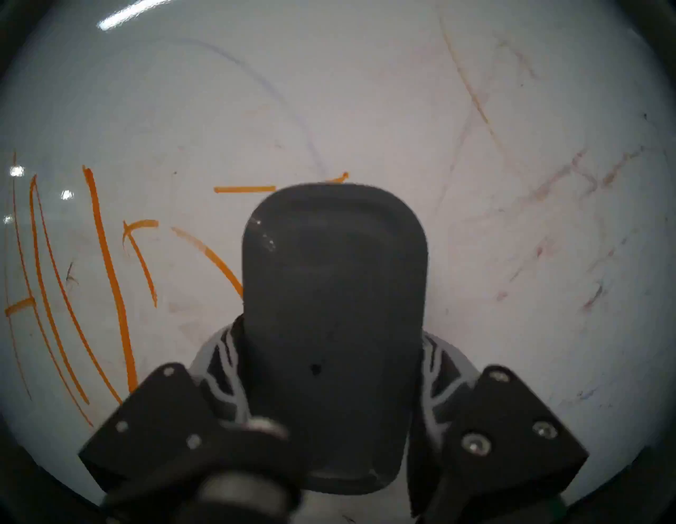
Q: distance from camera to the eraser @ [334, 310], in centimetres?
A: Roughly 8.7cm
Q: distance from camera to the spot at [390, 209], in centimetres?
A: Roughly 8.3cm
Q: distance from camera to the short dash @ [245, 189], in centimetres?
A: Roughly 10.3cm
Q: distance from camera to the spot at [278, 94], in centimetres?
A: Roughly 9.8cm
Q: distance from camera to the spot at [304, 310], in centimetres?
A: Roughly 8.8cm
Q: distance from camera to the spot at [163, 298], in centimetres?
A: Roughly 10.9cm
